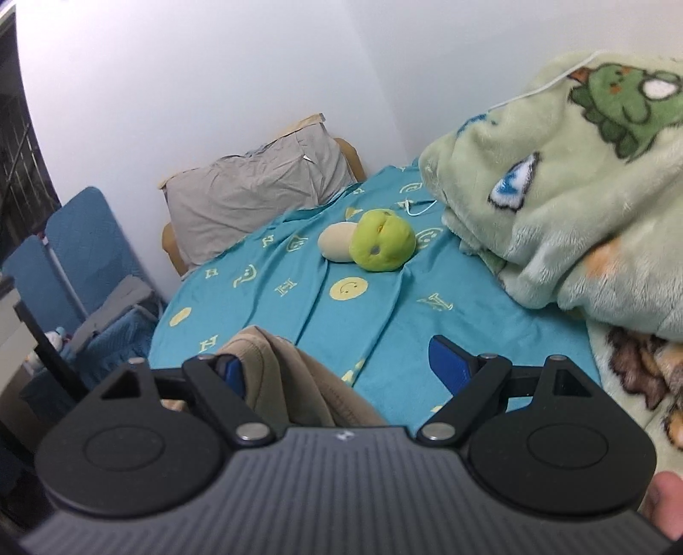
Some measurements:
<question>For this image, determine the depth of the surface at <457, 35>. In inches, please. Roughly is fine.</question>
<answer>~29 inches.</answer>
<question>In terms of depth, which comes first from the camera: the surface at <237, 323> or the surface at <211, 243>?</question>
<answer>The surface at <237, 323>.</answer>
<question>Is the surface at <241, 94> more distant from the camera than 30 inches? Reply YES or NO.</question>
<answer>YES.</answer>
